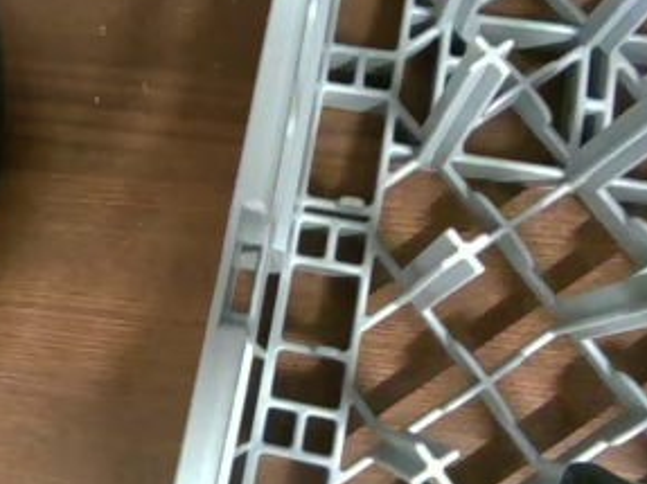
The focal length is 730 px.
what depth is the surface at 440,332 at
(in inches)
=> 10.2
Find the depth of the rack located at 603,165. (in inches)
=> 9.9
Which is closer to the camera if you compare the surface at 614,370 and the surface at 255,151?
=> surface at 255,151
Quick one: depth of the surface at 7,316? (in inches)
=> 10.4
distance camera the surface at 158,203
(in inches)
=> 10.9
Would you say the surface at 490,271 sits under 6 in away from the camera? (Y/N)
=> N
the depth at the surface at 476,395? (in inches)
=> 10.3
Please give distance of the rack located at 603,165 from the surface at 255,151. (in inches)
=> 4.9
